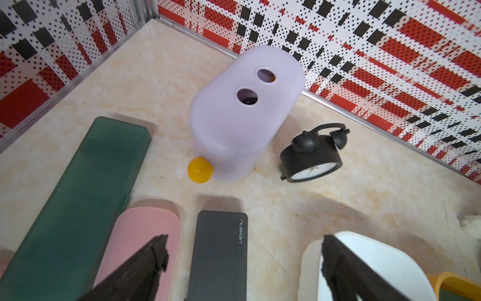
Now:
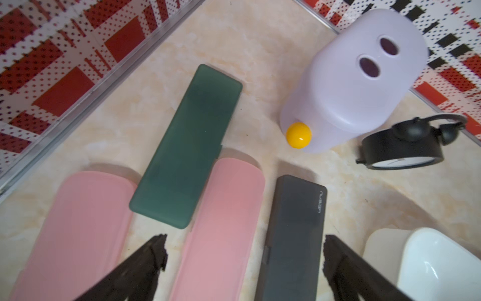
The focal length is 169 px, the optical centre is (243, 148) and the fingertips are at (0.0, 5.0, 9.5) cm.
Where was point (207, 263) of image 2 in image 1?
out of view
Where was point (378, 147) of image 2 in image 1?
[290, 162]
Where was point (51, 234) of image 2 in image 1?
out of view
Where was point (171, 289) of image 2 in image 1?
out of view
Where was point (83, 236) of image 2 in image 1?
out of view
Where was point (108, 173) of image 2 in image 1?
out of view
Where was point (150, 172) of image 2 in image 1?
[26, 249]
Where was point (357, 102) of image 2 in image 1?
[236, 129]
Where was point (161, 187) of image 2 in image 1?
[41, 265]
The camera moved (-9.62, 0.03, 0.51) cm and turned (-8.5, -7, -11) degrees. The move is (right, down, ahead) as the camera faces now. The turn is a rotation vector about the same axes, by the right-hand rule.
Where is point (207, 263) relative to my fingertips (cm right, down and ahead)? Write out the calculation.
In image 1: out of view, so can't triangulate
Depth ≈ 20.9 cm
Right of the camera ≈ -4.4 cm
Down from the camera ≈ 13.3 cm
From the fingertips = (right, down, depth) - fingertips = (-4.4, 13.3, 20.9) - (0.0, 5.0, 9.5) = (-4.4, 8.3, 11.4) cm
If I closed now, would that point be between the fingertips? no
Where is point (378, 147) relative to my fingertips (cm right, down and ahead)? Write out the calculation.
In image 1: (290, 162)
Lens distortion: small
With the camera's turn undone = (290, 162) rotated by (8.5, 7, 11) degrees = (311, 148)
Shift in x = 311 - 378 = -67 px
Pixels from centre = 311 - 243 = 68 px
Depth = (focal length * move right - pixels from centre * move ahead) / shift = (169 * (-9.62) - 68 * 0.51) / (-67) = (-1625.78 - 34.68) / (-67) = -1660.46 / (-67) = 24.8 cm
Right of the camera = (x - centre x) * depth / focal length = (378 - 243) * 24.8 / 169 = 19.8 cm
Down from the camera = (y - centre y) * depth / focal length = (147 - 148) * 24.8 / 169 = -0.1 cm
From the fingertips = (right, down, depth) - fingertips = (19.8, -0.1, 24.8) - (0.0, 5.0, 9.5) = (19.8, -5.1, 15.3) cm
If I closed now, would that point be between the fingertips? no
